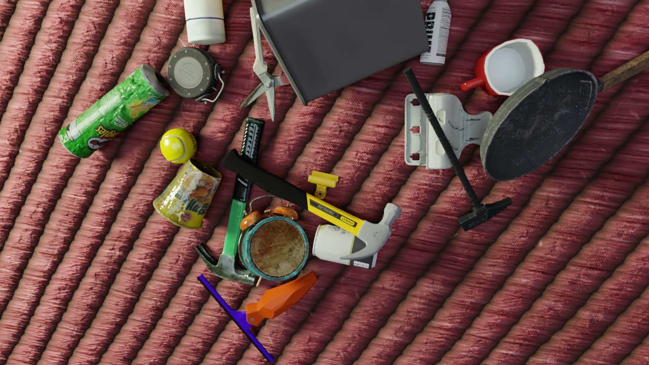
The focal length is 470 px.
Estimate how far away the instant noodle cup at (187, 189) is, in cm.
86.7
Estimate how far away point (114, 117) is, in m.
0.835
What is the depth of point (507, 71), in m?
0.690
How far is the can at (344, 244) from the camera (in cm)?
84.7
